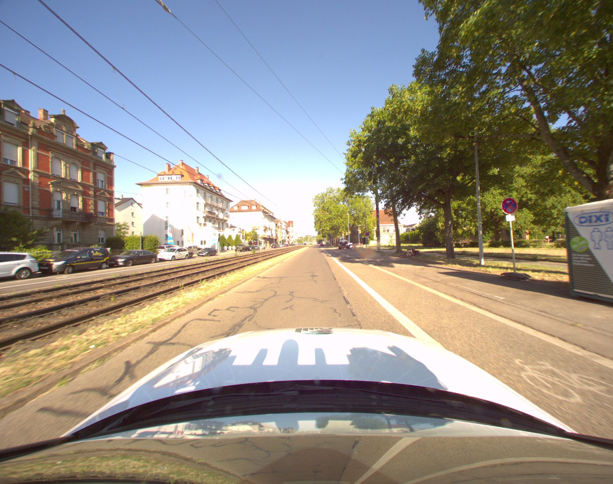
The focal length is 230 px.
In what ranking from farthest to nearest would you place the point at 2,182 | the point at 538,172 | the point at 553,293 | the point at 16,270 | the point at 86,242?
the point at 86,242 > the point at 2,182 > the point at 16,270 > the point at 538,172 > the point at 553,293

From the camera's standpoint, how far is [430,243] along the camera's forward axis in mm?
41404

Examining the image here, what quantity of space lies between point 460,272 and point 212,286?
10331mm

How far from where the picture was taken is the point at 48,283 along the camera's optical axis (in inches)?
441

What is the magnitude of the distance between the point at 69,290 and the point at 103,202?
29849mm

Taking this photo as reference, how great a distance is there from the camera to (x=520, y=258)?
13.8 metres

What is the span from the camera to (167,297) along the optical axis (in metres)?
6.20

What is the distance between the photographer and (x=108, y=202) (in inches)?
1237

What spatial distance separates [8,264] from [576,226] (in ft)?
81.9

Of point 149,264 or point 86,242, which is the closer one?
point 149,264

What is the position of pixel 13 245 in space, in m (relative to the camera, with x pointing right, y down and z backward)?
(-23.76, 0.40, -18.32)

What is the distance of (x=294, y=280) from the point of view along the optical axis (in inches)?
365

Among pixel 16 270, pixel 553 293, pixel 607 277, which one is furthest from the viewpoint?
pixel 16 270

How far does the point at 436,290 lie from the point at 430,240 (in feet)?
126

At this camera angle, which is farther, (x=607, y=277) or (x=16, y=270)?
(x=16, y=270)

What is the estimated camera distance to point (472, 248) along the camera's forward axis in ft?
78.2

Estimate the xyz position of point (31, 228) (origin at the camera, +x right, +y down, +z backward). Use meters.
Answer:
(-25.14, -1.06, -20.63)

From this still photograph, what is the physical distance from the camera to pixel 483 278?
865 cm

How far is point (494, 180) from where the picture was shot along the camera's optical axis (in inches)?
600

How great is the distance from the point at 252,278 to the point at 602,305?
10218 millimetres

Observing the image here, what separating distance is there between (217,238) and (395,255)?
152ft

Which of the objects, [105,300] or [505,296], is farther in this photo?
[105,300]

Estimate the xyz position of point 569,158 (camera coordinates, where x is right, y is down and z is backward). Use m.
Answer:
(8.35, -2.62, -7.41)
